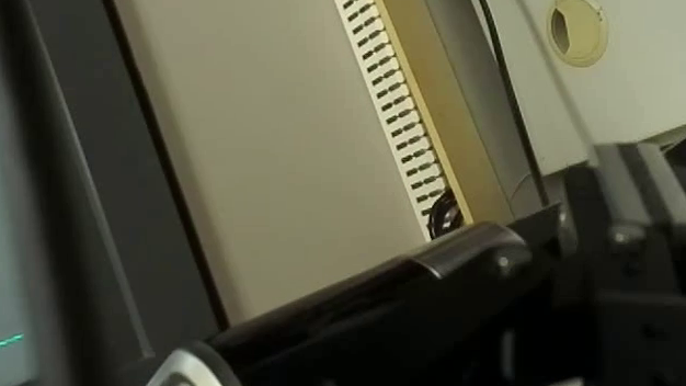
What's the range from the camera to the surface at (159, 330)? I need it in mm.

644

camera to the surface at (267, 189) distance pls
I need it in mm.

705

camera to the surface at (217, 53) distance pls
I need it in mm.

703

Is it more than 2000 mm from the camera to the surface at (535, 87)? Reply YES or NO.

NO.

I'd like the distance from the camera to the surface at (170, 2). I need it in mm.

695

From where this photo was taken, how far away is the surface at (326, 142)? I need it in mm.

731

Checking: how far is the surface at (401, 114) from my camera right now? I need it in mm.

729

